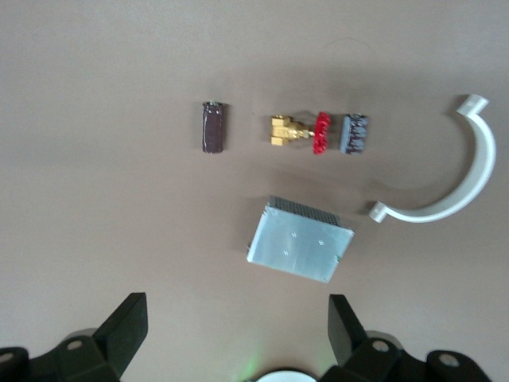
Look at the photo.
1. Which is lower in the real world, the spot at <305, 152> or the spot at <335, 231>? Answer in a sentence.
The one that's lower is the spot at <305, 152>.
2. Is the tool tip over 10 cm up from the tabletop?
Yes.
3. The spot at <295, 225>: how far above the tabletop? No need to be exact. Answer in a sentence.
Measured up from the tabletop, the spot at <295, 225> is at 4 cm.
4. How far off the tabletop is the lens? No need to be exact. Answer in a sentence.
The lens's height over the tabletop is 41 cm.
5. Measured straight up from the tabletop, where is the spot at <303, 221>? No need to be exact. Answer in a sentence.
The spot at <303, 221> is 4 cm above the tabletop.
